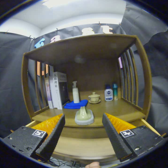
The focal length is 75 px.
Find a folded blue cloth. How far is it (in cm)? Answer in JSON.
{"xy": [76, 104], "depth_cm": 46.9}
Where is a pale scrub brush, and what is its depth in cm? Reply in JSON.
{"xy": [84, 116], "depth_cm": 25.8}
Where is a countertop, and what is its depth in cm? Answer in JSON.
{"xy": [120, 109], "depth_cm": 34.6}
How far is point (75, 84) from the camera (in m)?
0.560
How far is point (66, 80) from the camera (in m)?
0.593
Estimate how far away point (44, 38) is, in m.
0.998
